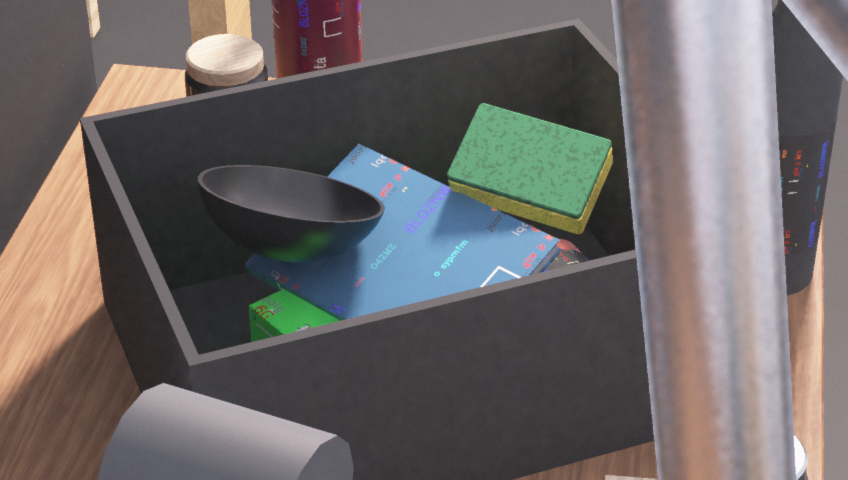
Give the 3D distance separating the bowl near (290,201) and pixel (371,154). approx 0.07 m
What's the depth of pixel (258,77) in this frame? The depth is 1.51 m.
Range to the bowl near (290,201)? 1.39 m, roughly.
Say whether pixel (789,265) is located less than 0.8 m from the camera that shot this. No
